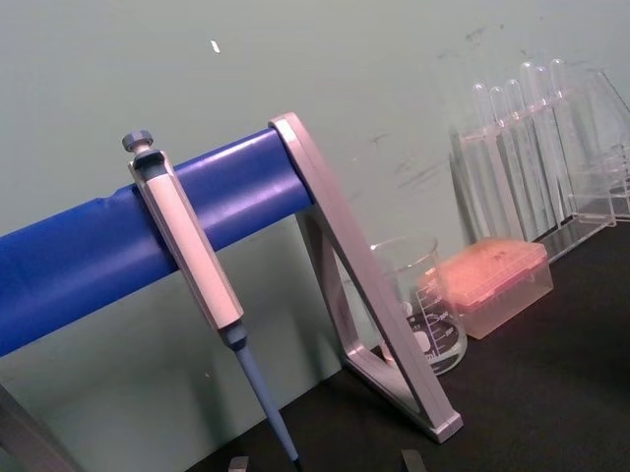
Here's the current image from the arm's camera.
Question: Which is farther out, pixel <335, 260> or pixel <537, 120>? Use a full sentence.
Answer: Of pixel <335, 260> and pixel <537, 120>, the one farther from the camera is pixel <537, 120>.

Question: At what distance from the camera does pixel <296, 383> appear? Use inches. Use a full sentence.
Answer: The distance between the camera and pixel <296, 383> comes out to 17.8 inches.

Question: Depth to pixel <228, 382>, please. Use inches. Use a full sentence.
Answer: The distance between the lens and pixel <228, 382> is 16.9 inches.

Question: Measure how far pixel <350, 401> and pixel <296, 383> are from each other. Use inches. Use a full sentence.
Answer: Pixel <296, 383> lies at a distance from pixel <350, 401> of about 3.1 inches.

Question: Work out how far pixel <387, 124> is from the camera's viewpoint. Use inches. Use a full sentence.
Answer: From where the picture was taken, pixel <387, 124> is about 18.8 inches away.

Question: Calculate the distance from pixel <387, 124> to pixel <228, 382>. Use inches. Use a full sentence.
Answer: Going straight from pixel <387, 124> to pixel <228, 382> covers 14.0 inches.

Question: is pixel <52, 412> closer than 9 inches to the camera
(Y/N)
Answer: N.

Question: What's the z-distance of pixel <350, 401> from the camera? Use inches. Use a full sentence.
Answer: Pixel <350, 401> appears at a camera distance of 15.8 inches.

